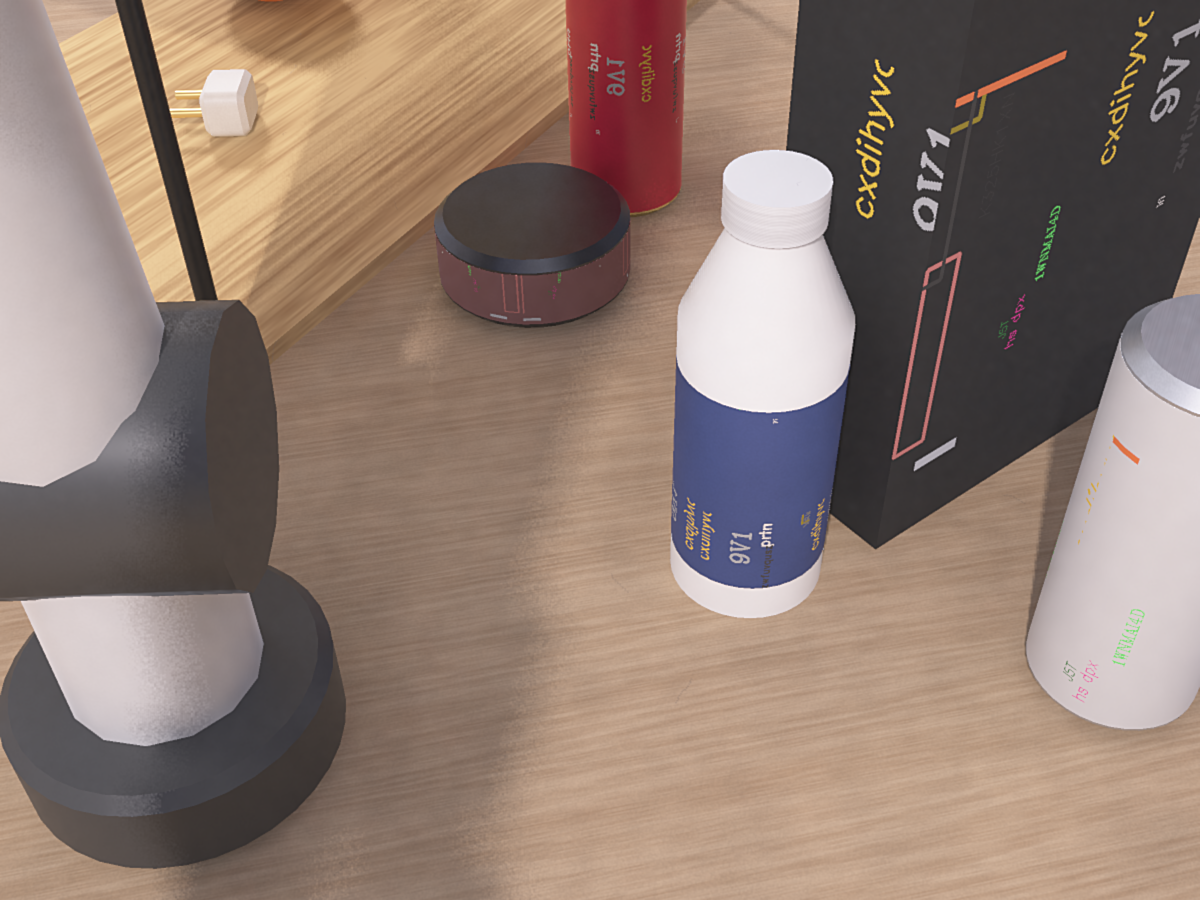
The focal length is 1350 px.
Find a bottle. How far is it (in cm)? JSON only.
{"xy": [760, 393], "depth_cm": 39.0}
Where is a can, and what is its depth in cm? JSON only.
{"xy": [533, 244], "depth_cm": 56.2}
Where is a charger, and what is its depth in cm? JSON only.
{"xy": [223, 103], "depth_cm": 66.8}
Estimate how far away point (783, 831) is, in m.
0.397
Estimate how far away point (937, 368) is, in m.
0.434
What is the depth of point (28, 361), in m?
0.279
